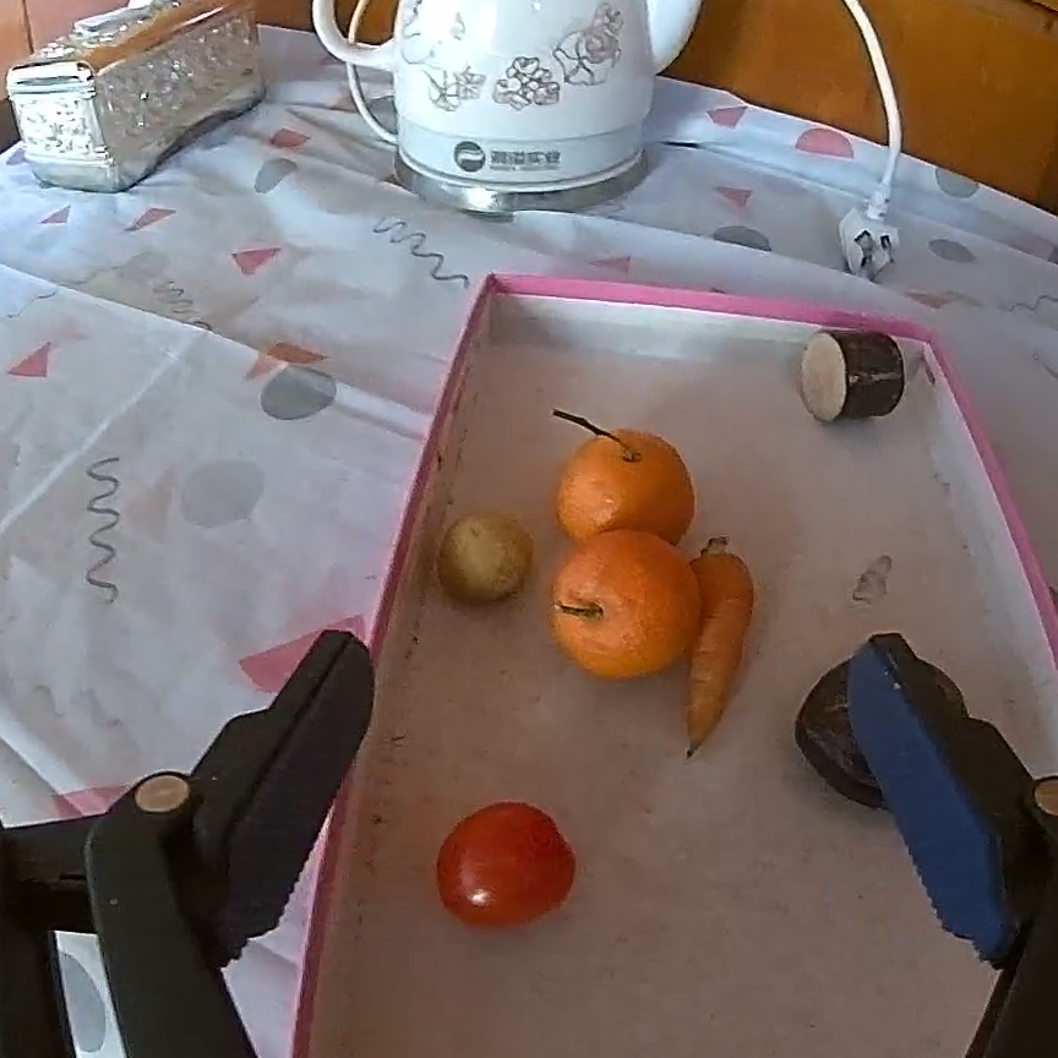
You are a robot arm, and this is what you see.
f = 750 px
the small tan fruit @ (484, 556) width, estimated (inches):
1.0
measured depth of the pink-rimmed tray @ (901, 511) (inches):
9.9
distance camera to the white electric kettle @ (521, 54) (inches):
13.0
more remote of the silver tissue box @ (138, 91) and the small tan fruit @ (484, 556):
silver tissue box
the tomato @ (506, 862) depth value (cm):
13.7
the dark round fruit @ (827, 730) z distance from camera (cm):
17.0
